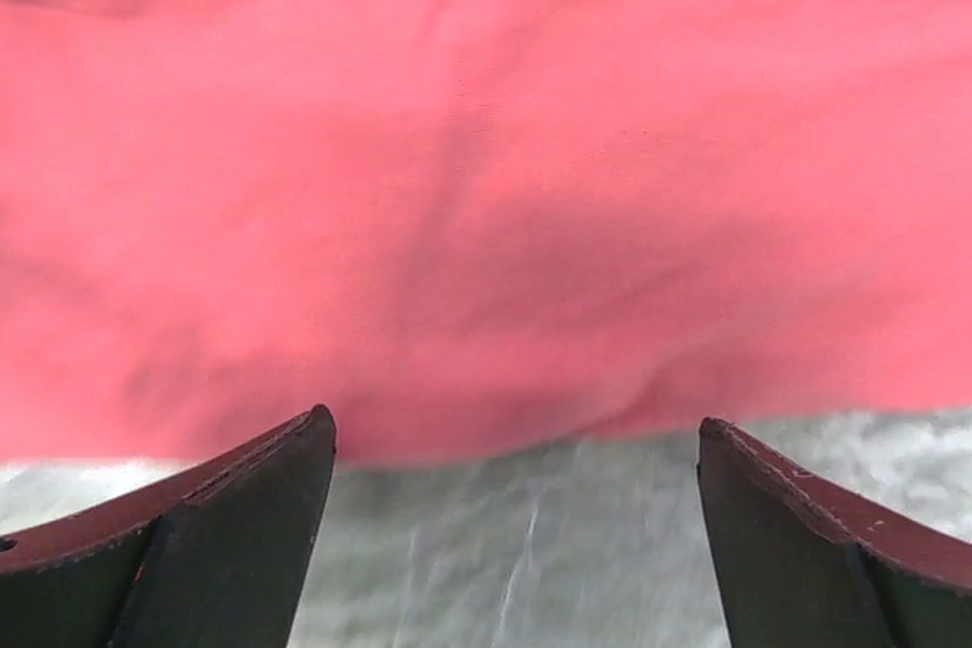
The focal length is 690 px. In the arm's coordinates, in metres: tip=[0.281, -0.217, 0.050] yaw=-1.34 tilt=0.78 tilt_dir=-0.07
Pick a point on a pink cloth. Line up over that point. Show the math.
Pink cloth: at (486, 189)
Going straight down, the gripper lands at: (482, 398)
Offset right in the image: about 0.000 m
Offset up in the image: about 0.054 m
Image right, in the arm's axes = (cos(yaw), sin(yaw)) = (cos(-1.34), sin(-1.34)) = (0.229, -0.973)
Image up, in the arm's axes = (-sin(yaw), cos(yaw)) = (0.973, 0.229)
Move = offset right * image right + offset up * image up = 0.000 * (0.229, -0.973) + 0.054 * (0.973, 0.229) = (0.053, 0.012) m
Goal = tip + move = (0.281, -0.217) + (0.053, 0.012) = (0.334, -0.205) m
Length of the move = sqrt(0.053^2 + 0.012^2) = 0.054 m
Lined up to begin with (within 0.02 m)? 0.054 >= 0.02, so no
